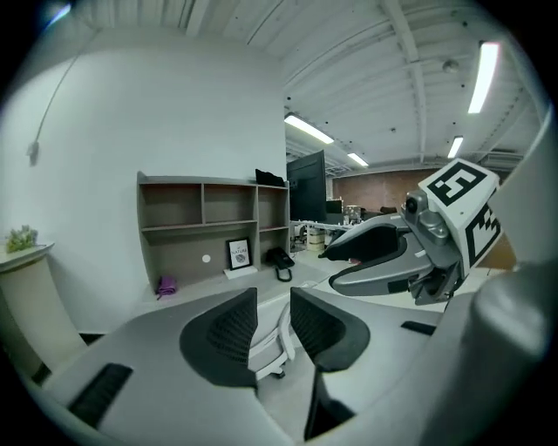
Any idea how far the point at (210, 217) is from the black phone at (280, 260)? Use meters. 0.536
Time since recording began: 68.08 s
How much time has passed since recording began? 68.08 s
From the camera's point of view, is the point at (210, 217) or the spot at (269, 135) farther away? spot at (269, 135)
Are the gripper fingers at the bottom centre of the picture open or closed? Open
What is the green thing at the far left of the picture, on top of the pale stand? A plant
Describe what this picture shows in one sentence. A fisheye view past a gripper's open fingers shows an office with a grey shelf unit against a white wall, a second gripper bearing black-and-white markers on the right, and lit ceiling lights.
